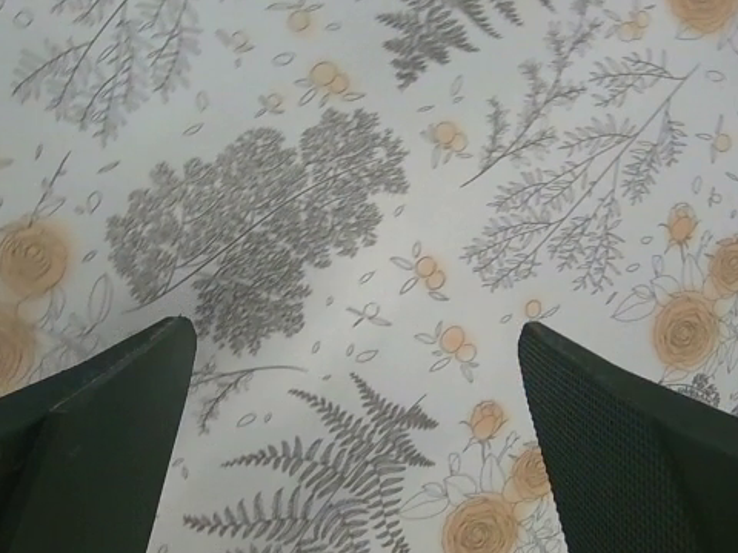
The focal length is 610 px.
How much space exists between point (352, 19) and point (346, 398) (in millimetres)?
167

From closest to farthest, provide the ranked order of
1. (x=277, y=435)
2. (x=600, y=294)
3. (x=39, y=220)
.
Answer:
(x=39, y=220) < (x=277, y=435) < (x=600, y=294)

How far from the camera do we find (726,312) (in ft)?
1.04

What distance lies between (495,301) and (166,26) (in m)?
0.19

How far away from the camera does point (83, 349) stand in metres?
0.24

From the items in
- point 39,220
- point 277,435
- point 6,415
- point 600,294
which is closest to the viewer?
point 6,415

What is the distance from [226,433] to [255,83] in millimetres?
150

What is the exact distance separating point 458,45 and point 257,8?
0.295ft

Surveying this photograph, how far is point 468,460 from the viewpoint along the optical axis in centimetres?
29.1

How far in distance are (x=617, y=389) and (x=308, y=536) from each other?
0.21 metres

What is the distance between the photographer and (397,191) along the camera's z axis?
0.882 ft

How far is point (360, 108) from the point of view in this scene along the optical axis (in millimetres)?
261

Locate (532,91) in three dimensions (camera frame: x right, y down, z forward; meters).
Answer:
(0.076, -0.086, 0.279)

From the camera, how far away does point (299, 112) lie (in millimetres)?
255

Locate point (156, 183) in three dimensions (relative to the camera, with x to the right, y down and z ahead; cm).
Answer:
(-8.7, -3.8, 24.4)

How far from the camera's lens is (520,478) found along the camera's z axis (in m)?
0.30

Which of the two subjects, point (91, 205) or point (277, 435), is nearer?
point (91, 205)

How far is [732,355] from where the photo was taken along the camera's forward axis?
322 millimetres

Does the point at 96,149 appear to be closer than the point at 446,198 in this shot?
Yes

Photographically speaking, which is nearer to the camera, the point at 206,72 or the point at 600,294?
the point at 206,72

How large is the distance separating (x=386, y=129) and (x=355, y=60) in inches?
1.27

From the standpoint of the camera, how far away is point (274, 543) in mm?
273

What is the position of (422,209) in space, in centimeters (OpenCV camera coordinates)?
(2.4, -3.0, 27.2)
